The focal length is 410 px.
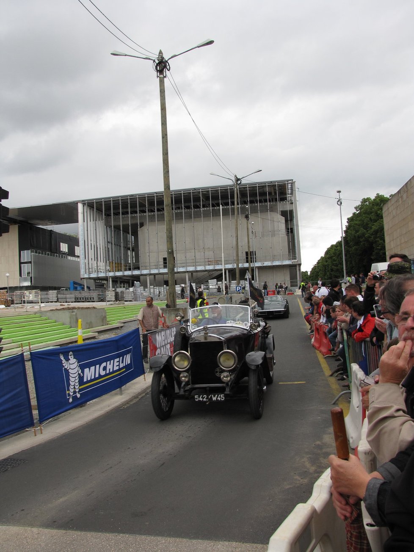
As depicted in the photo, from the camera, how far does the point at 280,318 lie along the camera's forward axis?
22703mm

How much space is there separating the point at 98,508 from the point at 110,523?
0.35 metres

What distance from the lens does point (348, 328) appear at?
7.62 metres

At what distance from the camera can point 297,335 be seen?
51.7 ft

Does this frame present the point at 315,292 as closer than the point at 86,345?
No

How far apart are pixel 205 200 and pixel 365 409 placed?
6546 centimetres

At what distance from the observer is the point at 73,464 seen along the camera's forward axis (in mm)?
4996

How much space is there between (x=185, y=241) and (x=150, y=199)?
8.96 metres

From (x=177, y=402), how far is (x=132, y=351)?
2090mm

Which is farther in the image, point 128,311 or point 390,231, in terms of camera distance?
point 390,231

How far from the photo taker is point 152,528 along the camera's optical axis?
11.1 ft

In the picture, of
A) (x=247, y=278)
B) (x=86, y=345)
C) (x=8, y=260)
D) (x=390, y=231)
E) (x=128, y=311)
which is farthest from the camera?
(x=8, y=260)

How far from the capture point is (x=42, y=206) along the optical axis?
2318 inches

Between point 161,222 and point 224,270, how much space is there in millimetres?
14086

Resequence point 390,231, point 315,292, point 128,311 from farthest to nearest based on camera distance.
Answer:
point 390,231, point 128,311, point 315,292

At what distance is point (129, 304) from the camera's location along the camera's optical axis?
113 ft

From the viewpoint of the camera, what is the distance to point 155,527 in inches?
133

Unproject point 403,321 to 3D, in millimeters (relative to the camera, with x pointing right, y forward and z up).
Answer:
(1177, 2434, -276)

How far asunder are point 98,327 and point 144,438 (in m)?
14.4

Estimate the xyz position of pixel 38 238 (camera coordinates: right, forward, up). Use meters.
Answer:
(-27.58, 66.31, 6.06)

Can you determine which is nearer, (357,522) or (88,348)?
(357,522)

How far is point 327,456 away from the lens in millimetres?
4602

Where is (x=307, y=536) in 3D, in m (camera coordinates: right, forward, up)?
(0.46, 1.85, -1.19)
